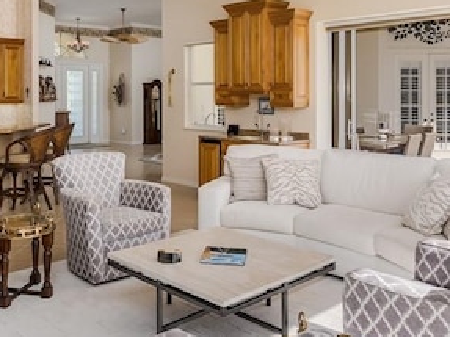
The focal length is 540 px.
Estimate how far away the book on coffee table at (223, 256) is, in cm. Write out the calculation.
Endpoints: (201, 254), (246, 257)
Real size ≈ 25.8 cm
Apparent size = sqrt((246 - 201)^2 + (257 - 254)^2) = 45 px
Depth = focal length * real size / apparent size = 540 * 25.8 / 45 = 309.6 cm
